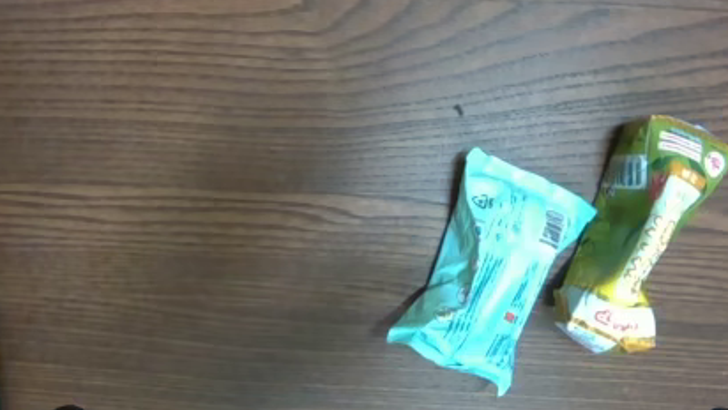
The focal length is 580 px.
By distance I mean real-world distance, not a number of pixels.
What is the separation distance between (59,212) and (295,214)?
0.146 meters

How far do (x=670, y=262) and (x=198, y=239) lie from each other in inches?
11.67

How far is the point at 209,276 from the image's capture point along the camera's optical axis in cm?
35.9

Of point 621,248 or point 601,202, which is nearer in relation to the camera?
point 621,248

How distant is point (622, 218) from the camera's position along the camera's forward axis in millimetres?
323

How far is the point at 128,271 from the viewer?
14.16 inches

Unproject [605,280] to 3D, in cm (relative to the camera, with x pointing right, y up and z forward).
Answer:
(13.4, -4.2, 31.2)

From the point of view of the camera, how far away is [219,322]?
0.359 meters

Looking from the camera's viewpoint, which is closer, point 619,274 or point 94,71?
point 619,274

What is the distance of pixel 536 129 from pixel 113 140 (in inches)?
10.20

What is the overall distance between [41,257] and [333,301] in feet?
0.600

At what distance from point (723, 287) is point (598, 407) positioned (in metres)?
0.111

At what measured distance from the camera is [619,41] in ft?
1.154

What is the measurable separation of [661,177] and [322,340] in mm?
219

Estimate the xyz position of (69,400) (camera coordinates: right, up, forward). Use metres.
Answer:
(-0.186, -0.124, 0.362)

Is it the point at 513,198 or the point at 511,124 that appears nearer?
the point at 513,198

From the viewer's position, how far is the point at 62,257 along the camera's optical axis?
360 mm

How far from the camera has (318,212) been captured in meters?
0.357

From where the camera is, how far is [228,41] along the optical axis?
1.168 feet

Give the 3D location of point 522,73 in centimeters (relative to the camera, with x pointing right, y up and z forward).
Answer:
(9.7, 8.0, 35.3)

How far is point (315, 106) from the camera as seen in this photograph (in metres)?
0.356
